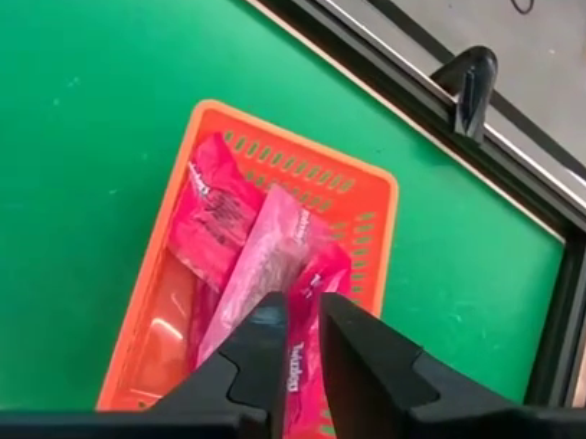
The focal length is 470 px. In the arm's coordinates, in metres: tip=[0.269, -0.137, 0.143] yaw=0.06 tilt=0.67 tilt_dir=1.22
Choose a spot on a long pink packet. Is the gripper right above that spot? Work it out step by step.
Long pink packet: at (264, 255)
Spot straight below the gripper: (209, 338)
Error right in the picture ≈ 0.028 m
Error up in the picture ≈ 0.043 m
Picture right, in the arm's axes = (cos(yaw), sin(yaw)) = (cos(0.06), sin(0.06)) = (0.998, 0.060)
Picture up, in the arm's axes = (-sin(yaw), cos(yaw)) = (-0.060, 0.998)
Move = error right × picture right + error up × picture up = 0.028 × (0.998, 0.060) + 0.043 × (-0.060, 0.998) = (0.025, 0.045) m
New position = tip + move = (0.269, -0.137) + (0.025, 0.045) = (0.294, -0.092) m
Length of the move = √(0.025² + 0.045²) = 0.051 m
Lined up (within 0.02 m)? 0.051 ≥ 0.02, so no
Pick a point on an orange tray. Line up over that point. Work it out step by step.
Orange tray: at (364, 176)
Spot straight below the gripper: (209, 338)
Error right in the picture ≈ 0.076 m
Error up in the picture ≈ 0.085 m
Picture right, in the arm's axes = (cos(yaw), sin(yaw)) = (cos(0.06), sin(0.06)) = (0.998, 0.060)
Picture up, in the arm's axes = (-sin(yaw), cos(yaw)) = (-0.060, 0.998)
Move = error right × picture right + error up × picture up = 0.076 × (0.998, 0.060) + 0.085 × (-0.060, 0.998) = (0.071, 0.089) m
New position = tip + move = (0.269, -0.137) + (0.071, 0.089) = (0.340, -0.048) m
Length of the move = √(0.071² + 0.089²) = 0.114 m
Lined up before the move (within 0.02 m)? 0.114 ≥ 0.02, so no
